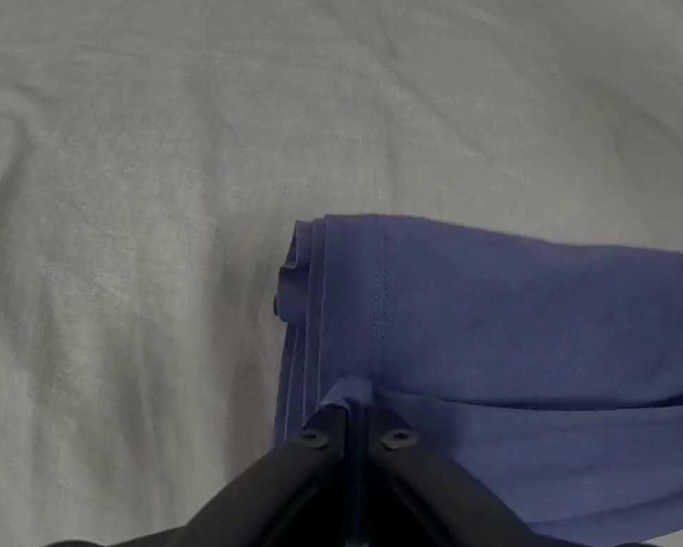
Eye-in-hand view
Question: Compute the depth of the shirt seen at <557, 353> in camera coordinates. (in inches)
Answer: The depth is 5.7 inches.

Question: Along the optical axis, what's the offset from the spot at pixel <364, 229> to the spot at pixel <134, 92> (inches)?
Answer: by 1.6 inches

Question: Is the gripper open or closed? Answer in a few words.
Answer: Closed, pinching some fabric

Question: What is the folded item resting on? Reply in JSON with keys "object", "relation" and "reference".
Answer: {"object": "folded blue fabric", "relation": "on", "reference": "light grey cloth"}

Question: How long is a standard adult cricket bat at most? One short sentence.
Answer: A cricket bat may be at most about 96.5 cm (38 inches) long.

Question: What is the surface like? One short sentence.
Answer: The surface is covered with a slightly wrinkled, pale greyish cloth.

